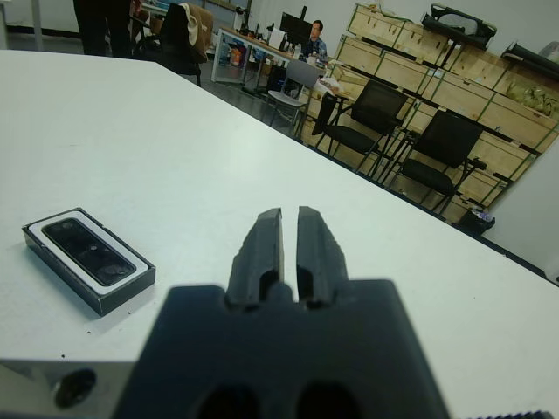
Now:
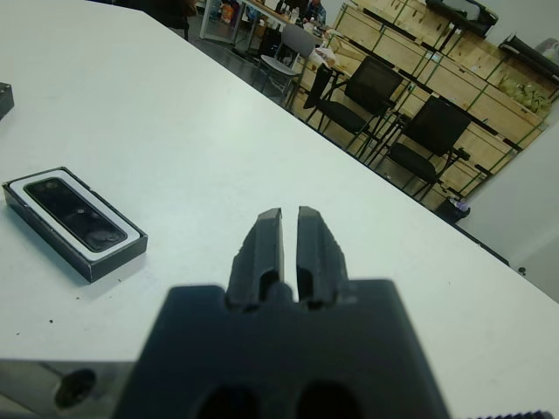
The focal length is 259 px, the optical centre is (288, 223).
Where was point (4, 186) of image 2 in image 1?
[24, 229]
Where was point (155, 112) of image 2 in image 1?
[166, 151]
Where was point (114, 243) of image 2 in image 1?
[124, 277]
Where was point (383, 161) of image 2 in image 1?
[396, 178]
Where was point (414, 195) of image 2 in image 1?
[433, 209]
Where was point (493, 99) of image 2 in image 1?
[502, 107]
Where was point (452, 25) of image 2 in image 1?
[451, 42]
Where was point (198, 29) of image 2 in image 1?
[210, 73]
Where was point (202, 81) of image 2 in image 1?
[210, 119]
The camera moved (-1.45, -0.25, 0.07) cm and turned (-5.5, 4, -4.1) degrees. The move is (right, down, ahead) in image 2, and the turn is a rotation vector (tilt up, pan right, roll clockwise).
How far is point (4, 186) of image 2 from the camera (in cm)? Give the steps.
Same point in image 1: (24, 229)
Lens distortion: too large to triangulate
Depth by eye ~ 19.4 cm
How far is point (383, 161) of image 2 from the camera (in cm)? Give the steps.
Same point in image 1: (396, 178)
Lens distortion: small
Corrected for the turn = (396, 178) rotated by (5.5, -4, 4.1) degrees = (381, 161)
Parallax in x = 381 - 383 = -2 px, too small to triangulate
Depth by eye ~ 246.5 cm
